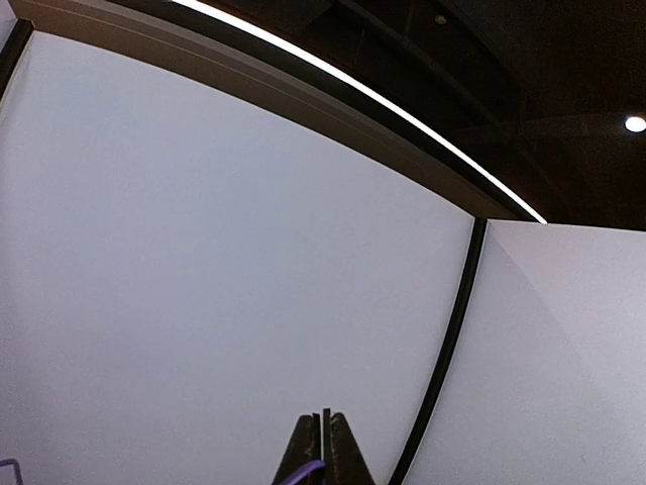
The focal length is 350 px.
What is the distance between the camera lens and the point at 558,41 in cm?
164.3

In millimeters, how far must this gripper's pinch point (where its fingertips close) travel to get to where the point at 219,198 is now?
567

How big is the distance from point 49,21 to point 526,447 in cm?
331.4

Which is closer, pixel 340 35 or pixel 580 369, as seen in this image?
pixel 580 369

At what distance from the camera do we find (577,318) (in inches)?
25.92

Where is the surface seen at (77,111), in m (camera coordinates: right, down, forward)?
(-0.403, -0.224, 0.463)

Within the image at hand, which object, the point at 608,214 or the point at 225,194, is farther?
the point at 608,214

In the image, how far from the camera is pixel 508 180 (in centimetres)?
341.4

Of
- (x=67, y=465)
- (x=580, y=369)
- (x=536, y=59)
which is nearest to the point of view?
(x=67, y=465)

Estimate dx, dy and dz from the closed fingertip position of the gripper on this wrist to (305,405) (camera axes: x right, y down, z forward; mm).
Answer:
(-24, 320, 651)

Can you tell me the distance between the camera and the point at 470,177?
3425 millimetres

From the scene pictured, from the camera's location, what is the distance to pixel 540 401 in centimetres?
67.5

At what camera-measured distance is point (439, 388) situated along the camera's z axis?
0.95m

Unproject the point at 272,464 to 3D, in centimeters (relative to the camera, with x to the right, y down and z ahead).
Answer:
(-10.2, 52.6, 71.1)

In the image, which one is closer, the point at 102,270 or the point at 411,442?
the point at 102,270

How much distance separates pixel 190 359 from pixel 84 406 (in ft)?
0.78

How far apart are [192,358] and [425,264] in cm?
62.3

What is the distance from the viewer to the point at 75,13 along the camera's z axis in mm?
1694

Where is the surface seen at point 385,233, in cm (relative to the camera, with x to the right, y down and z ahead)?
(16.8, -2.4, 81.4)

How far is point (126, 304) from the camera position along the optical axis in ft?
1.77

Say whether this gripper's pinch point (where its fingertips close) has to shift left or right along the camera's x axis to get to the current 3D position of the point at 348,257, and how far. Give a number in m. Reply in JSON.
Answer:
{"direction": "right", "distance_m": 0.073}

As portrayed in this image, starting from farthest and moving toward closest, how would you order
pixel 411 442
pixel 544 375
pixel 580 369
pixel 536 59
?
1. pixel 536 59
2. pixel 411 442
3. pixel 544 375
4. pixel 580 369

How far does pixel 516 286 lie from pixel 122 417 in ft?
3.26

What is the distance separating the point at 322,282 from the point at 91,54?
0.65 metres

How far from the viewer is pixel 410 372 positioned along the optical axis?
2.981 ft

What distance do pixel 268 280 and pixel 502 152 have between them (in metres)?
3.11

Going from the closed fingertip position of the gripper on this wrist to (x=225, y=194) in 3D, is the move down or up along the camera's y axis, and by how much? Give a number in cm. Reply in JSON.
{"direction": "up", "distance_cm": 14.5}
